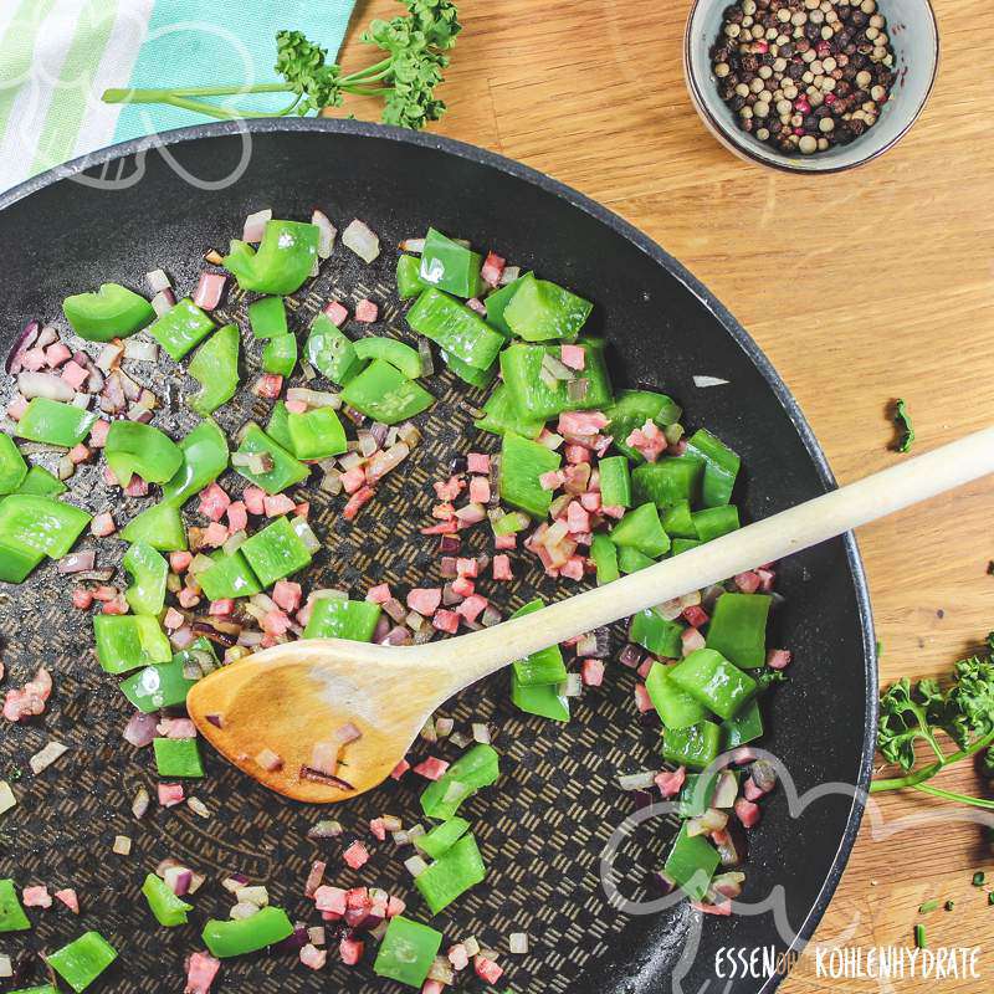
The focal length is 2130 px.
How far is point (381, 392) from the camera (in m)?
0.574
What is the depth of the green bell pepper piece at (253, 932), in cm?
56.8
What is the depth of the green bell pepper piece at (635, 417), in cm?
57.7
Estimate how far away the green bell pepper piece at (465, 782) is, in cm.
56.9
